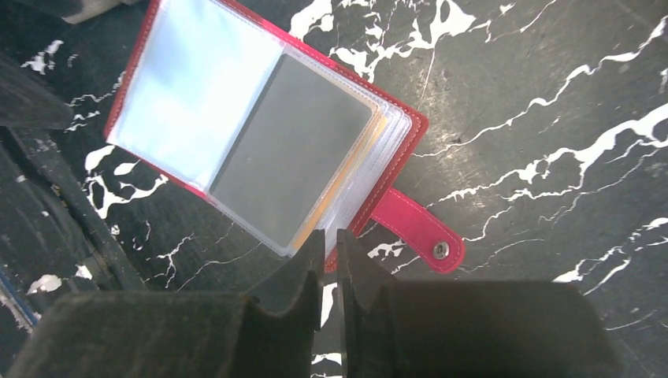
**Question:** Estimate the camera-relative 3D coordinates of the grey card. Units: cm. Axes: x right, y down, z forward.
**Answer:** (-1.3, -3.5, 16.8)

